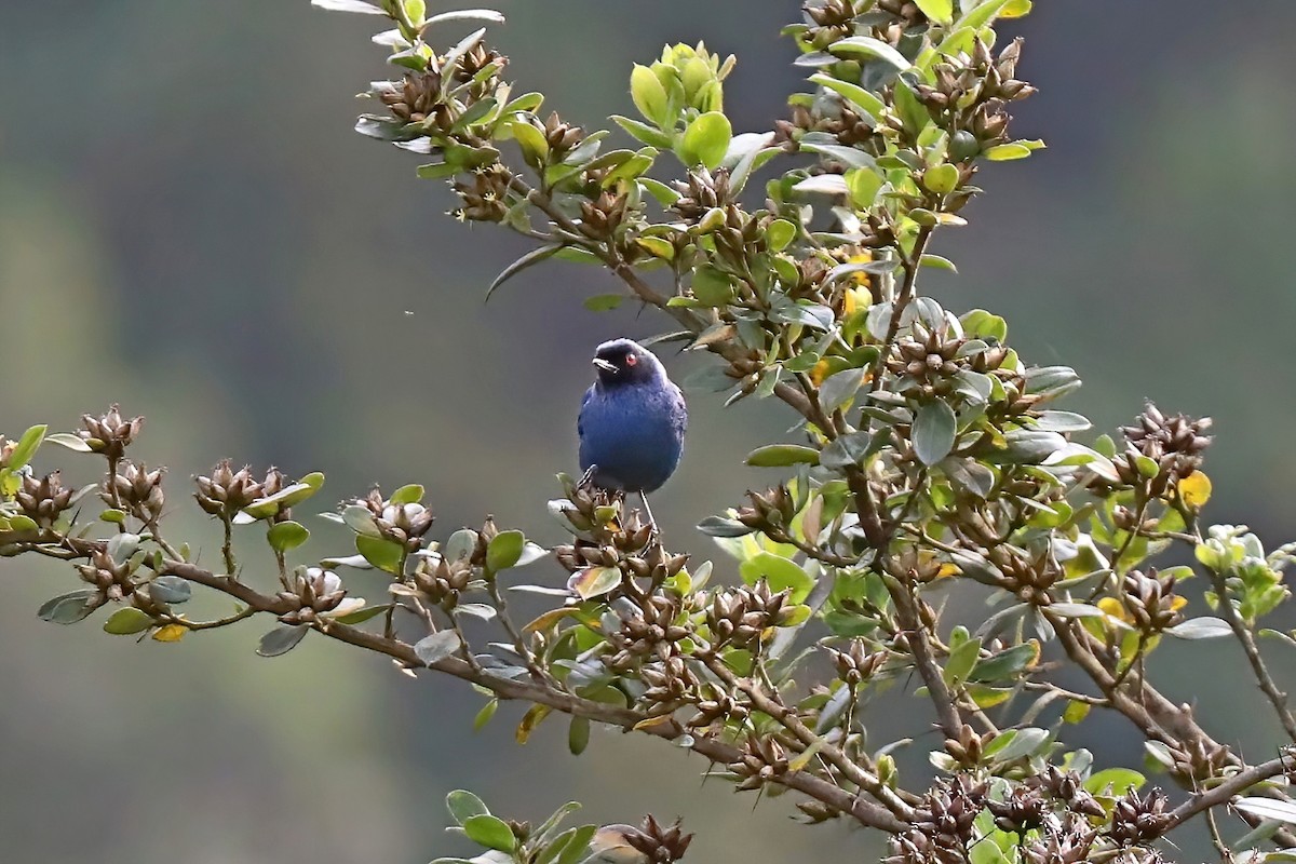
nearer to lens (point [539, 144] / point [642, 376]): Point [539, 144].
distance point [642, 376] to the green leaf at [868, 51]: 0.5 metres.
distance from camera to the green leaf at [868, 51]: 1.2 metres.
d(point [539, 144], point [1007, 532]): 0.3 metres.
